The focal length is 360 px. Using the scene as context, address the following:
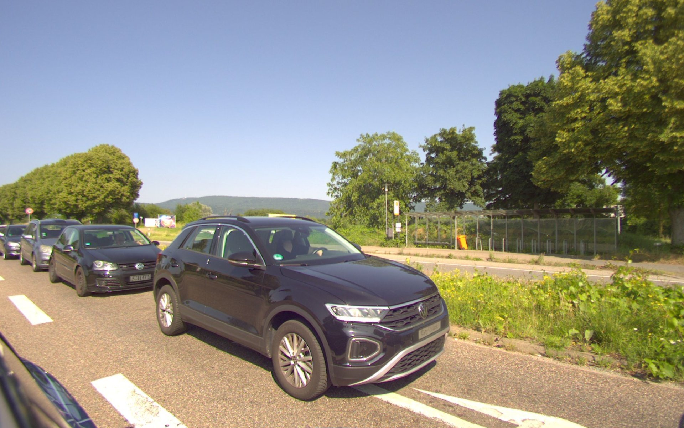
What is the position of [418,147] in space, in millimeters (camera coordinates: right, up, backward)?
(7652, 5965, -33224)

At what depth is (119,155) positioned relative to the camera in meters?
70.8

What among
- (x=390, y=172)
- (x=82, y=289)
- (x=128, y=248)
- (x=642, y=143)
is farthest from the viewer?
(x=390, y=172)

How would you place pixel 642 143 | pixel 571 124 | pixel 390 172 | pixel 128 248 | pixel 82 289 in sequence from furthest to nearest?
pixel 390 172 → pixel 571 124 → pixel 642 143 → pixel 128 248 → pixel 82 289

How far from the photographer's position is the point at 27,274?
1076 centimetres

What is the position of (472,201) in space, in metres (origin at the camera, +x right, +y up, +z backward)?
(11.81, 0.93, -30.83)

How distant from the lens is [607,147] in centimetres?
1695

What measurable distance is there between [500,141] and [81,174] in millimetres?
69901

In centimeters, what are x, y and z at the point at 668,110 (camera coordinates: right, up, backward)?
(1277, 384, -1368)

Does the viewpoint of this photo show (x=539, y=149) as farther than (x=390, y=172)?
No

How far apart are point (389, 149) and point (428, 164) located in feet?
13.0

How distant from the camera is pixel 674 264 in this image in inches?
634

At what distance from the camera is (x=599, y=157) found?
18374 mm

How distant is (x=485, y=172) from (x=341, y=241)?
30996mm

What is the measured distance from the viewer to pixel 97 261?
7135 mm

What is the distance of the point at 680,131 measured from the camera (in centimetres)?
1333

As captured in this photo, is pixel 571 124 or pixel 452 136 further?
pixel 452 136

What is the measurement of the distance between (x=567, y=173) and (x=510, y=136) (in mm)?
9192

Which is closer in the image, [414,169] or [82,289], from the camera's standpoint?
[82,289]

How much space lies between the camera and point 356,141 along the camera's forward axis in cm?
3558

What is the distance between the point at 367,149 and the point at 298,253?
30267 mm

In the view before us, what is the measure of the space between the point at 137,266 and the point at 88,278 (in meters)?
0.93

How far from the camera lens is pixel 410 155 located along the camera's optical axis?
1503 inches
